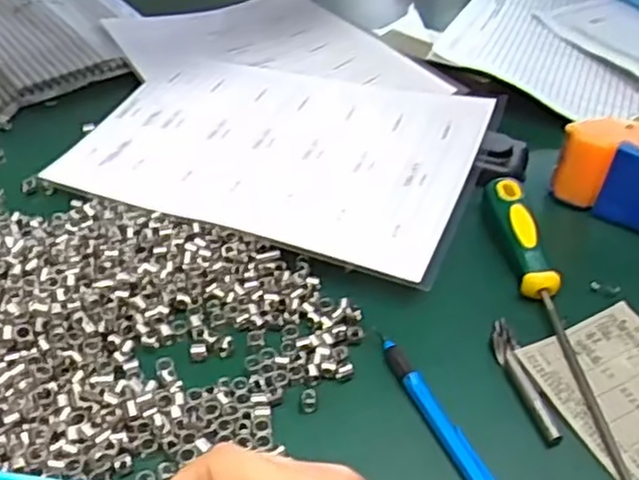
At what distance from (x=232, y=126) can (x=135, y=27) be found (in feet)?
0.698

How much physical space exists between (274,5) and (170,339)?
46.5cm

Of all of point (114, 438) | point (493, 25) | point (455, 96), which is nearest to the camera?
point (114, 438)

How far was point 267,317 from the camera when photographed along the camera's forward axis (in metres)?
0.458

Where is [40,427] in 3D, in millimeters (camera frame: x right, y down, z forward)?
(-149, 101, 384)

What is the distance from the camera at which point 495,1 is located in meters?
0.830

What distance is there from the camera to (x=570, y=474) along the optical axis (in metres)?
0.385

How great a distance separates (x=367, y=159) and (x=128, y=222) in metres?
0.186

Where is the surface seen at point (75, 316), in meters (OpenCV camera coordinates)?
(-0.147, 0.046, 0.435)

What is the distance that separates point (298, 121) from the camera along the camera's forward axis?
0.601 meters

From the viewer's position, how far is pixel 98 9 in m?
0.753

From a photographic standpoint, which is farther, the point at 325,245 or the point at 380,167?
the point at 380,167

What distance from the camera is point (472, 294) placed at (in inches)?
18.64

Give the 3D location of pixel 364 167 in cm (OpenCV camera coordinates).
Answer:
(3.5, -5.5, 55.4)

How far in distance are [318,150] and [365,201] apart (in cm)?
7.4

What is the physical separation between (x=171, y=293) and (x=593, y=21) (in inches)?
23.23

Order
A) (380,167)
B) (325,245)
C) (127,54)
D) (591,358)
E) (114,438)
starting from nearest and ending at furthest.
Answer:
(114,438) → (591,358) → (325,245) → (380,167) → (127,54)

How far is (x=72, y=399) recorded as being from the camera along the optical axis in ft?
1.321

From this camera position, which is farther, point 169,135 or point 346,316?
point 169,135

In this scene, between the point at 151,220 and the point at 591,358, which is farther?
the point at 151,220

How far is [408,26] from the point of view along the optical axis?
0.740 m

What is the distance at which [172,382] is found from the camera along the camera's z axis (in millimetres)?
414

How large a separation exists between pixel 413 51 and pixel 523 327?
315 millimetres
